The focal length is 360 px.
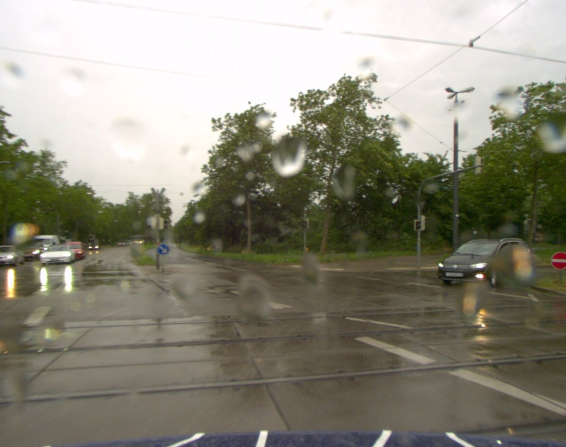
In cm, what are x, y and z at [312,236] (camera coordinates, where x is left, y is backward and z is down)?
(-306, -3976, 148)

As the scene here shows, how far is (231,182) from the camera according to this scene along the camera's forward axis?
114 ft

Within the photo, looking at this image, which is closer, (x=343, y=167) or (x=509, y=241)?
(x=343, y=167)

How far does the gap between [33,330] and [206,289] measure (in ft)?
20.0

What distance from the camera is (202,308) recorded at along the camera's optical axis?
28.4 feet

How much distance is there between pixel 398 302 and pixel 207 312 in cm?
526

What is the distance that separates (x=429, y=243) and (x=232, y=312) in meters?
29.8

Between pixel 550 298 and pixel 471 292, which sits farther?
pixel 471 292

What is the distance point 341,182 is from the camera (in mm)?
32686

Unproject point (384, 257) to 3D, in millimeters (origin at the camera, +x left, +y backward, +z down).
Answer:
(-7735, -28353, 2657)

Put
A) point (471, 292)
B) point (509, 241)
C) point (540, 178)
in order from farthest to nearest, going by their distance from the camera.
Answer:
point (509, 241) > point (540, 178) > point (471, 292)

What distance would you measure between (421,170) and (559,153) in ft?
32.5

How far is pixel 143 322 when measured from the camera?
720 centimetres

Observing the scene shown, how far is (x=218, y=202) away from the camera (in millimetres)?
40992

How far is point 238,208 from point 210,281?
102ft

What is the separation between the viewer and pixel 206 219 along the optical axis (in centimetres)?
4621

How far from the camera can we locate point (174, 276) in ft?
53.0

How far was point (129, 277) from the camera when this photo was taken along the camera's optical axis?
1568cm

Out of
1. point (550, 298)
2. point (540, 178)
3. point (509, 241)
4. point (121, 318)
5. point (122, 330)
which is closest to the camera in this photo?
point (122, 330)

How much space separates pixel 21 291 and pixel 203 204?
3547 centimetres

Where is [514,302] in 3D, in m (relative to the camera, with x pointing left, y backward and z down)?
(-6.41, -10.35, 2.22)

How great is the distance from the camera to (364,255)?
3008 centimetres

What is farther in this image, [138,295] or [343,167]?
[343,167]
